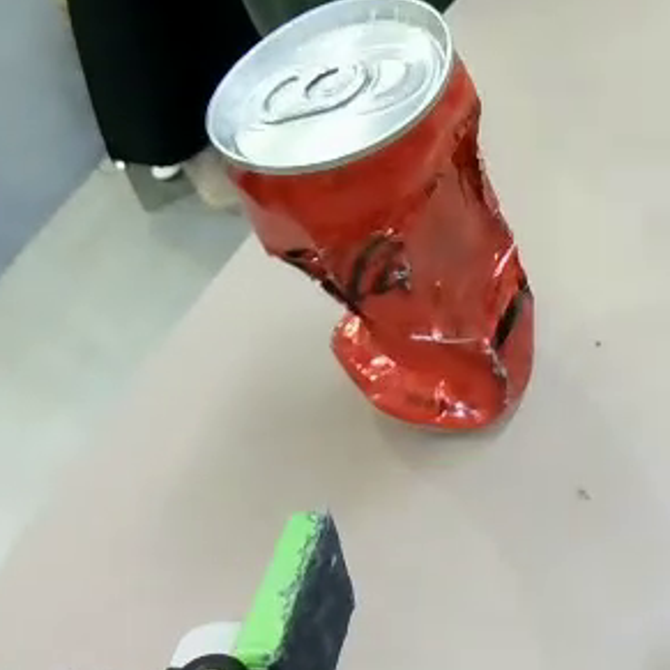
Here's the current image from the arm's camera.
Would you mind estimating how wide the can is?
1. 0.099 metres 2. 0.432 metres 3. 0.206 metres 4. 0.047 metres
4
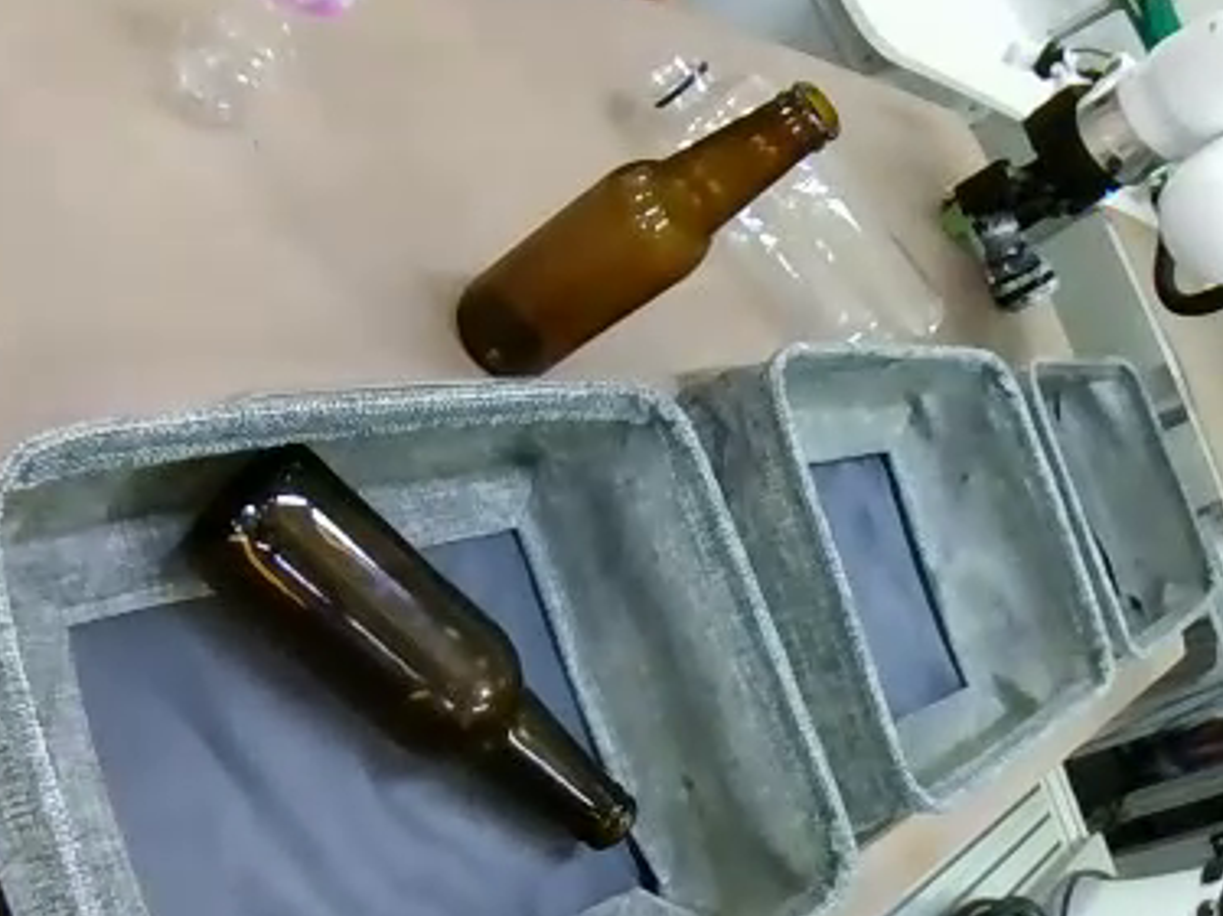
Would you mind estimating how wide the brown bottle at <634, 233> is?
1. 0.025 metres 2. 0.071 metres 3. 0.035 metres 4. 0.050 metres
4
